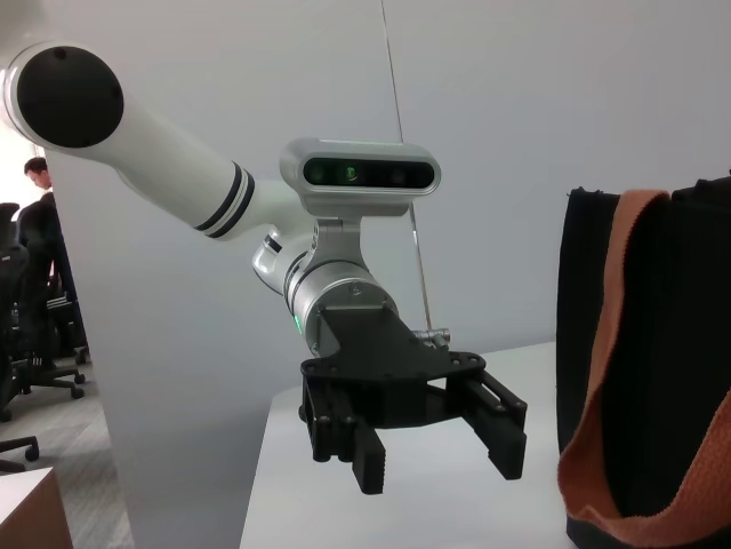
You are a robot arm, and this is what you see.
Question: How much distance separates the camera from the surface at x=97, y=525 in cm? Reply in plain English.
Answer: Roughly 197.9 centimetres from the viewpoint.

Question: Is the surface at x=592, y=42 set back farther from the camera than the surface at x=46, y=411?
Answer: no

Question: Which one is deeper in the image, the surface at x=273, y=157 or the surface at x=713, y=495? Reply in plain English.
Answer: Probably the surface at x=273, y=157.

Question: Checking: how far is the surface at x=97, y=525 from the surface at x=273, y=157 in cm? Reply in plain English.
Answer: Around 161.9 centimetres, point to point.

Question: If you stretched a string from the surface at x=672, y=337 straight to the surface at x=328, y=113, how long would it be in cm? Reply in plain English.
Answer: It's about 54.0 centimetres.

Question: How much distance separates the camera from the surface at x=328, y=113 in cm? Reply in plain English.
Answer: Maybe 76.4 centimetres.

Question: In the actual world, the surface at x=46, y=411 is how far from the surface at x=713, y=495 in cm? Reply in plain English.
Answer: Around 335.0 centimetres.

Question: what depth is the surface at x=672, y=337 at
Measure in cm. Reply in plain English.
Answer: Approximately 29.7 centimetres.

